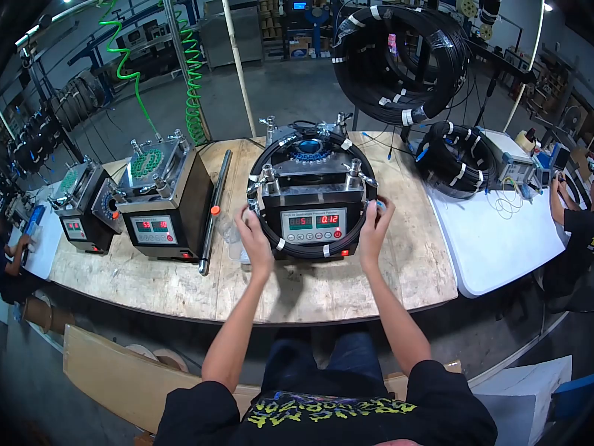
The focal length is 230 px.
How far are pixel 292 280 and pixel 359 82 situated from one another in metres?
0.574

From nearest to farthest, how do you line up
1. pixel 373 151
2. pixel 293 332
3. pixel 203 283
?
pixel 203 283 → pixel 293 332 → pixel 373 151

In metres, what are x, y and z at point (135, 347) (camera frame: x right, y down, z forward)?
(-0.886, 0.711, 0.885)

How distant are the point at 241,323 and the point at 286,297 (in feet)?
0.679

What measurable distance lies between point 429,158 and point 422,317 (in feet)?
3.039

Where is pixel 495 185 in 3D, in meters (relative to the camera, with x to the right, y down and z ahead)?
(0.881, -0.147, 0.716)

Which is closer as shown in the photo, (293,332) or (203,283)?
(203,283)

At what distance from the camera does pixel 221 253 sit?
668 millimetres

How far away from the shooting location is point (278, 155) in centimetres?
48.9

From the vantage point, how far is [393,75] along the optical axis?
599 millimetres

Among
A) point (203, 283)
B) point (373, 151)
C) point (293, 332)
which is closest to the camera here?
point (203, 283)

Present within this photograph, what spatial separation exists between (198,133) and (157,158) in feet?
1.486

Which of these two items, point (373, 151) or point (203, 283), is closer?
point (203, 283)

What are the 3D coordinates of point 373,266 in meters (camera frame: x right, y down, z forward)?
(0.158, 0.092, 0.452)

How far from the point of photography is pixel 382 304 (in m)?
0.433

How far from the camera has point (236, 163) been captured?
862mm

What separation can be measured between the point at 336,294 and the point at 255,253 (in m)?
0.262

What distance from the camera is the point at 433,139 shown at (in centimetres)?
72.5

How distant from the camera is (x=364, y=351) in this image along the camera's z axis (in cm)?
58.0

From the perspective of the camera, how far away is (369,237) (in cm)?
44.9

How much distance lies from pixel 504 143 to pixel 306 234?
1080 millimetres

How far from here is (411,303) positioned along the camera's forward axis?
0.554 metres
